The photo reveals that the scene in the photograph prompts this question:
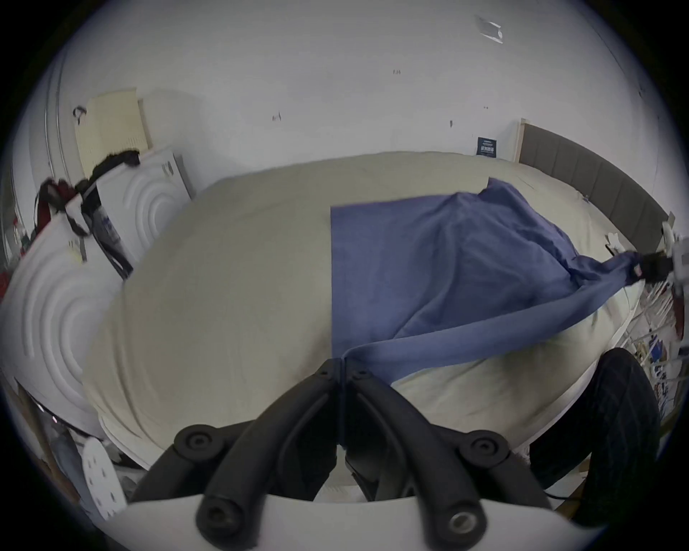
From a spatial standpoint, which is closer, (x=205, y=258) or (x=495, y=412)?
(x=495, y=412)

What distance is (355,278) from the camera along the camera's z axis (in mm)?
305

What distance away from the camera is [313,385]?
3.23 inches

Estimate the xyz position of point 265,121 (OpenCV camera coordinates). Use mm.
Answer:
(-414, -802, 802)

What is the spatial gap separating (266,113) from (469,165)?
40.56 inches

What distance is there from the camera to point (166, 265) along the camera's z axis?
39.4 cm

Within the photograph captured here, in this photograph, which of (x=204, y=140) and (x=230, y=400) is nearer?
(x=230, y=400)

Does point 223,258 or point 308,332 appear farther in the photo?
point 223,258

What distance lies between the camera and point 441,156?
843mm

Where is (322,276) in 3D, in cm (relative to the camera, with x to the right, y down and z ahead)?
(-3.4, 0.0, 31.5)

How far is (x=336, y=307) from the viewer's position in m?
0.27

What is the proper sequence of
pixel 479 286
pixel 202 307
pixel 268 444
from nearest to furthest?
pixel 268 444, pixel 479 286, pixel 202 307

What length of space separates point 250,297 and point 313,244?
15.0 cm

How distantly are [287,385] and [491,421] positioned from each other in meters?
0.24

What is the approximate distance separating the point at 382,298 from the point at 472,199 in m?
0.38

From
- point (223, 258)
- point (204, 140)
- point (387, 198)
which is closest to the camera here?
point (223, 258)

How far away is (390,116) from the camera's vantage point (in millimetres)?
852

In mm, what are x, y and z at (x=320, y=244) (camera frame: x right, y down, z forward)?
(-44, -58, 370)

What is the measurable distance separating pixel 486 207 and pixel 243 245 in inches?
22.44

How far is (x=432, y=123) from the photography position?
880 millimetres

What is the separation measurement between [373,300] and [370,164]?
2.237 ft

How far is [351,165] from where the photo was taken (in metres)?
0.74

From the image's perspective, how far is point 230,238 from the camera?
1.415 feet
